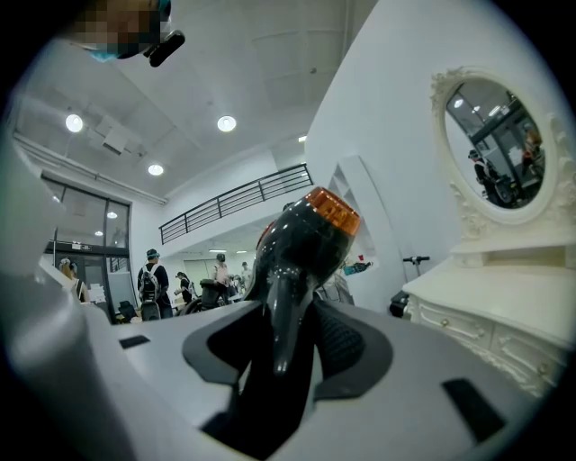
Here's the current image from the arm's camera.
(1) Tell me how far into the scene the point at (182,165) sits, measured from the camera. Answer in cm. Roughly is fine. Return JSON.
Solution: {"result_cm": 397}
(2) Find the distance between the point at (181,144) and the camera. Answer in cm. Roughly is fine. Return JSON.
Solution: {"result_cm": 331}
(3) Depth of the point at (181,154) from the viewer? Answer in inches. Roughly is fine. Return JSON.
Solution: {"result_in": 142}
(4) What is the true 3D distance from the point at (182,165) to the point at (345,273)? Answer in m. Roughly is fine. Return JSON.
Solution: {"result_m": 6.03}
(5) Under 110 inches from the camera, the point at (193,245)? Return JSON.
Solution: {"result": false}
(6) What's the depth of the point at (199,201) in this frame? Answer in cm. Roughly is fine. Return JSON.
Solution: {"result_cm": 432}
